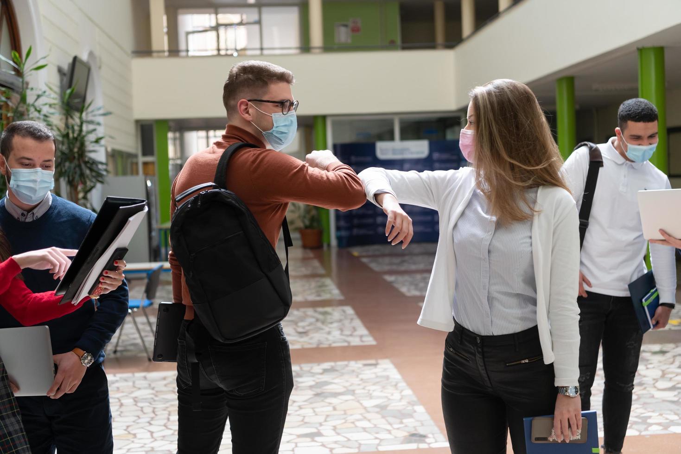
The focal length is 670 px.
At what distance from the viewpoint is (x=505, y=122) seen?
74.4 inches

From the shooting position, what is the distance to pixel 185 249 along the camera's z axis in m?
1.75

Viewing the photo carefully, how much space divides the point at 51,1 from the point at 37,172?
7.72m

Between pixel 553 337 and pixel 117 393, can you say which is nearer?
pixel 553 337

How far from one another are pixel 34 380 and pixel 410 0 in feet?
54.6

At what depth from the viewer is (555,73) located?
10.2 meters

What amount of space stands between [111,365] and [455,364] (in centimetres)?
428

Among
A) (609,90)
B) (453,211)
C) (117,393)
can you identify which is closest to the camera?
(453,211)

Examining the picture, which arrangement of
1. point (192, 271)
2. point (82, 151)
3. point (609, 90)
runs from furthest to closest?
point (609, 90)
point (82, 151)
point (192, 271)

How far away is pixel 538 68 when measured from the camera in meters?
10.4

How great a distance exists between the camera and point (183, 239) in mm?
1740

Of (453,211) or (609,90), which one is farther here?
(609,90)

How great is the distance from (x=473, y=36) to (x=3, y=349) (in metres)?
12.9

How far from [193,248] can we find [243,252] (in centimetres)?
13

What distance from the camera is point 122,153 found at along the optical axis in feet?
44.4

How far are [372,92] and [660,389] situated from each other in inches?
460

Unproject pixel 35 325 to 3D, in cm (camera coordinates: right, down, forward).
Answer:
(-87, 28, 190)

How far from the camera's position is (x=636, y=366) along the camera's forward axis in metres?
2.96

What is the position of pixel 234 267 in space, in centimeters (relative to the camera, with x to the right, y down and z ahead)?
(-28, 11, 174)

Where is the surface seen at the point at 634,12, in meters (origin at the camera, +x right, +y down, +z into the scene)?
(3.39, -2.48, 7.70)

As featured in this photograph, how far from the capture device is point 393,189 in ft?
6.99

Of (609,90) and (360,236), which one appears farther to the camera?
(360,236)

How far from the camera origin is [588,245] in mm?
2945
